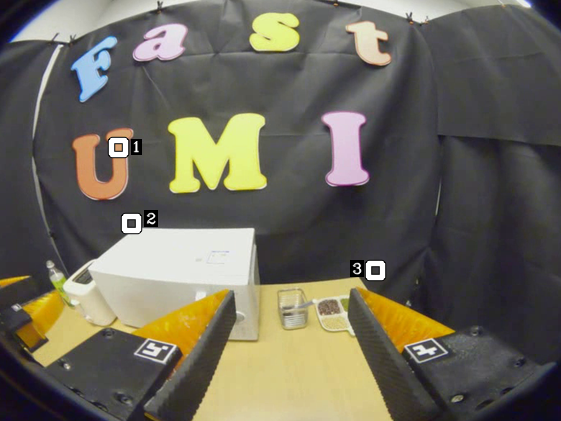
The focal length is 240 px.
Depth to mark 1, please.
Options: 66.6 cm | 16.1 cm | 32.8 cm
66.6 cm
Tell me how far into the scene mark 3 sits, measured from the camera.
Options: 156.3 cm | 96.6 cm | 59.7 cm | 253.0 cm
96.6 cm
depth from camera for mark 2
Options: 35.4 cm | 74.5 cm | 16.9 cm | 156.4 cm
74.5 cm
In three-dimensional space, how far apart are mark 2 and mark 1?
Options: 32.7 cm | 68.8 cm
32.7 cm
